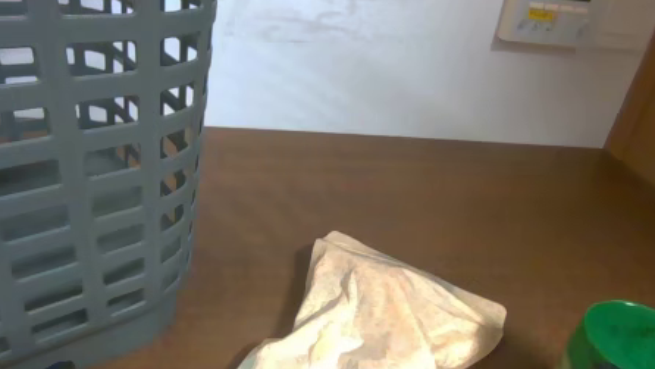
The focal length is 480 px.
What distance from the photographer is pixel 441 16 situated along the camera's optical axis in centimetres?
58.4

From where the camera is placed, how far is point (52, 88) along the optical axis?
0.588ft

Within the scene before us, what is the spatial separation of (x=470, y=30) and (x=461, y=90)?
77mm

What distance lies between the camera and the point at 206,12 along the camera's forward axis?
21.3 cm

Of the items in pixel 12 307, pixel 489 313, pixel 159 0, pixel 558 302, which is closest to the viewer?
pixel 159 0

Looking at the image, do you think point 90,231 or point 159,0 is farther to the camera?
point 90,231

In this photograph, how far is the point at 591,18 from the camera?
598mm

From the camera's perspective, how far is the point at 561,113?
0.674m

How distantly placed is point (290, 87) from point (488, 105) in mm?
271

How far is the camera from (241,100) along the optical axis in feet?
1.977

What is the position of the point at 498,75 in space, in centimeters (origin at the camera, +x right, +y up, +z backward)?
(22.6, 14.3, -63.2)

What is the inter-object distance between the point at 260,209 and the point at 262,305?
5.11 inches

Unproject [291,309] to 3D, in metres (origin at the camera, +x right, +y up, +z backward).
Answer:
(-0.026, -0.091, -0.345)

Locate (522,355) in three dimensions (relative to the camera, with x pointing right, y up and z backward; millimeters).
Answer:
(140, -122, -332)

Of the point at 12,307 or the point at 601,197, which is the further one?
the point at 601,197

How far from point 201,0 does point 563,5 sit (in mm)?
528

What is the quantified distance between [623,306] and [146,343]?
288 mm

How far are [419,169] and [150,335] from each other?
1.221 feet

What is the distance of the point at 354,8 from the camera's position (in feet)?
1.860

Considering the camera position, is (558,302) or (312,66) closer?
(558,302)

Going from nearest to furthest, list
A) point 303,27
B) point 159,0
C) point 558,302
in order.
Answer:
point 159,0 < point 558,302 < point 303,27

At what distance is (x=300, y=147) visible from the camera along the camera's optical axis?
1.933 feet

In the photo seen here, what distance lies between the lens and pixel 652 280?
1.420 feet
